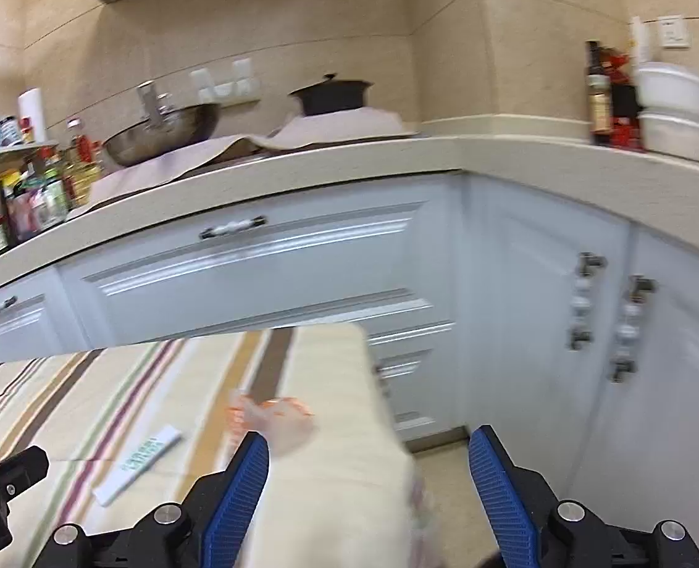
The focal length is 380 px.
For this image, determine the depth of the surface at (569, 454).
Estimated at 43.4 cm.
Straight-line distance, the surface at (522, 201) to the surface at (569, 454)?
Around 36.8 cm, point to point.
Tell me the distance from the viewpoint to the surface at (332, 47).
Estimated at 103.1 cm.
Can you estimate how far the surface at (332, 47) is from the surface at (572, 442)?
Best guess: 119.9 cm.
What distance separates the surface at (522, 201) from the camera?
Maybe 49.0 cm.
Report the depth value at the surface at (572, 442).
42.2 cm.
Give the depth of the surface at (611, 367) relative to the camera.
Close to 31.4 cm.
